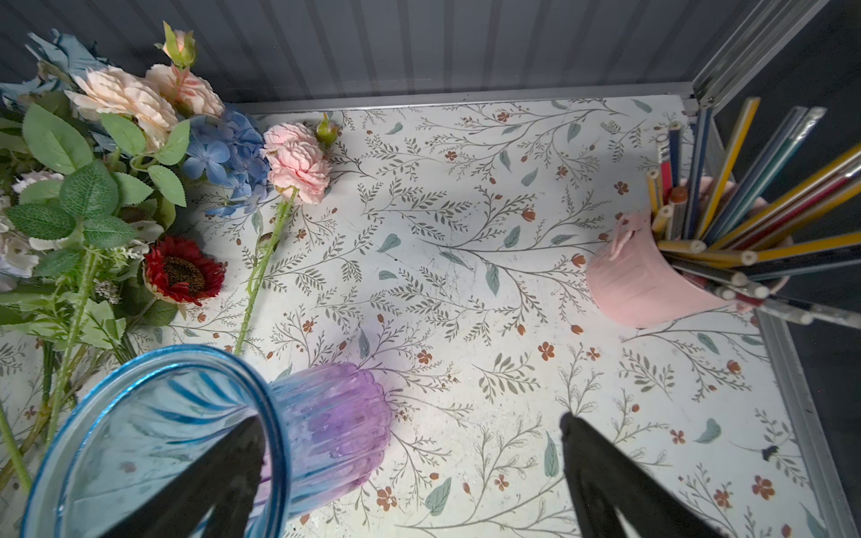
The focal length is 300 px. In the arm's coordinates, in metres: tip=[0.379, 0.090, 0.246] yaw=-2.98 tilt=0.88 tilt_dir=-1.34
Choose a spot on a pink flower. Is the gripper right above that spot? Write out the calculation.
Pink flower: at (189, 92)
Where the gripper would land: (432, 410)
Error right in the image ≈ -0.233 m
Error up in the image ≈ 0.281 m
Image right, in the arm's axes = (cos(yaw), sin(yaw)) = (cos(-2.98), sin(-2.98)) = (-0.987, -0.161)
Image up, in the arm's axes = (-sin(yaw), cos(yaw)) = (0.161, -0.987)
Move = error right × image right + error up × image up = -0.233 × (-0.987, -0.161) + 0.281 × (0.161, -0.987) = (0.275, -0.240) m
Target = tip + move = (0.379, 0.090) + (0.275, -0.240) = (0.654, -0.150) m
Distance to move = √(0.275² + (-0.240)²) = 0.365 m
Lined up (within 0.02 m)? 0.365 ≥ 0.02, so no
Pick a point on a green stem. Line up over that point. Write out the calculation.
Green stem: at (285, 204)
Where the gripper would land: (432, 410)
Error right in the image ≈ -0.174 m
Error up in the image ≈ 0.220 m
Image right, in the arm's axes = (cos(yaw), sin(yaw)) = (cos(-2.98), sin(-2.98)) = (-0.987, -0.161)
Image up, in the arm's axes = (-sin(yaw), cos(yaw)) = (0.161, -0.987)
Move = error right × image right + error up × image up = -0.174 × (-0.987, -0.161) + 0.220 × (0.161, -0.987) = (0.207, -0.189) m
Target = tip + move = (0.379, 0.090) + (0.207, -0.189) = (0.586, -0.099) m
Distance to move = √(0.207² + (-0.189)²) = 0.280 m
Already lined up (within 0.02 m)? 0.280 ≥ 0.02, so no
